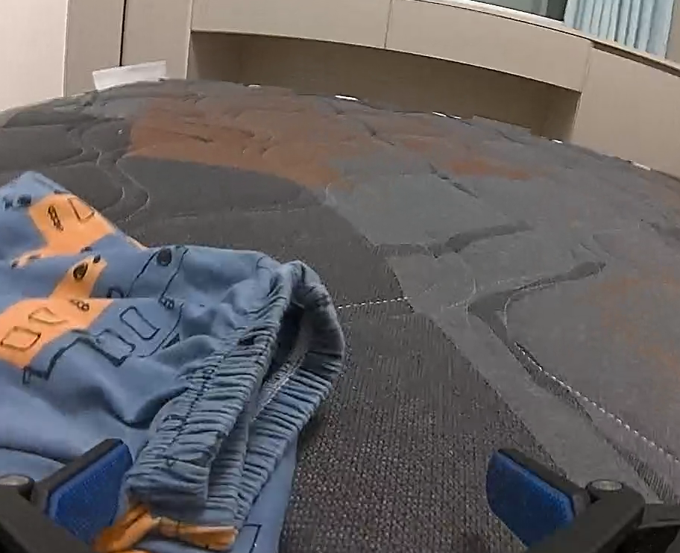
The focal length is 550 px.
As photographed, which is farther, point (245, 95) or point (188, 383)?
point (245, 95)

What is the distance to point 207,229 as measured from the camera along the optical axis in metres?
0.399

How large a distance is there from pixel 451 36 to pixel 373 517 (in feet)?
5.837

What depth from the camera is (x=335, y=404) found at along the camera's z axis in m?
0.225

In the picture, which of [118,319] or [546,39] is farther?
[546,39]

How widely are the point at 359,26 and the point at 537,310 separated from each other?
1.618 metres

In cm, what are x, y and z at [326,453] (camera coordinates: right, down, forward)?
(-0.4, 6.5, 19.7)

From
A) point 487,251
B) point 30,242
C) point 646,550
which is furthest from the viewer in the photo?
point 487,251

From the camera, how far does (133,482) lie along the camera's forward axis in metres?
0.145

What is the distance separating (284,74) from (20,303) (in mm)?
2105

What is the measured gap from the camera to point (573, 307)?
0.365 m

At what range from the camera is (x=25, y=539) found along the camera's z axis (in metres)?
0.065

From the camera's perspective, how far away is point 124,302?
0.725ft

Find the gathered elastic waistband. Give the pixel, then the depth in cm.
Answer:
[230,391], 17.3 cm

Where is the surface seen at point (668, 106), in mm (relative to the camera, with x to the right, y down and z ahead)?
(1135, -603, 1596)

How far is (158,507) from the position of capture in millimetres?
146

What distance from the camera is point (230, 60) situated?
212.8cm

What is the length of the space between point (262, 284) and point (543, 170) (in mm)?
750
